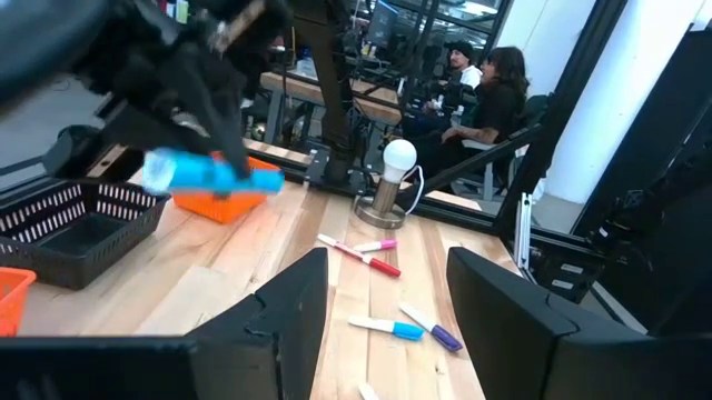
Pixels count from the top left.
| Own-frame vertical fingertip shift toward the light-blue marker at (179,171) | Up |
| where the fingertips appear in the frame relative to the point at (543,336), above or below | Above |
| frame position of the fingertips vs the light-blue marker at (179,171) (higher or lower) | Lower |
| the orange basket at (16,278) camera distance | 28.1 cm |
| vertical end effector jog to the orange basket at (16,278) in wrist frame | Down: 9.6 cm |
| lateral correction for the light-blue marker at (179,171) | Left: 9.4 cm |
